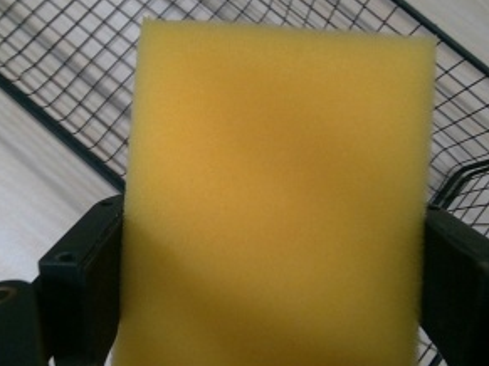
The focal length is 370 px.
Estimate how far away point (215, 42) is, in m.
0.079
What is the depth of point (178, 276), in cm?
8.0
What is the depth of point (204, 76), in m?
0.079
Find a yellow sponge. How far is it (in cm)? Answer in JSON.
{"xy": [278, 205], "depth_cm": 7.9}
